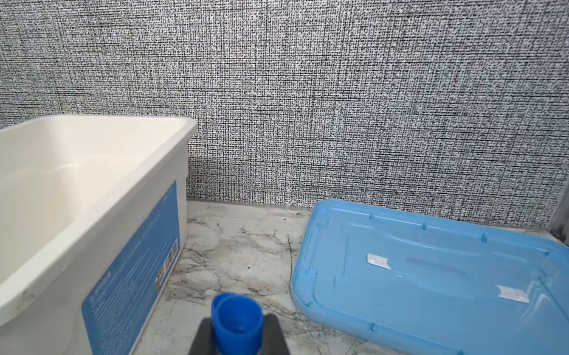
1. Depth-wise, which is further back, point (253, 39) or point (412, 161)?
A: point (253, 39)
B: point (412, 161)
B: point (412, 161)
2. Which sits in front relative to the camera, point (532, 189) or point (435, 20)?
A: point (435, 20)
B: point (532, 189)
A: point (435, 20)
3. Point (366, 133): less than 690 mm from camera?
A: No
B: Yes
B: Yes
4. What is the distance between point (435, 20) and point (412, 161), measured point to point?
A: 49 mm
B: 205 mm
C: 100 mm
B: 205 mm
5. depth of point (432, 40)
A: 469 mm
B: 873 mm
A: 469 mm
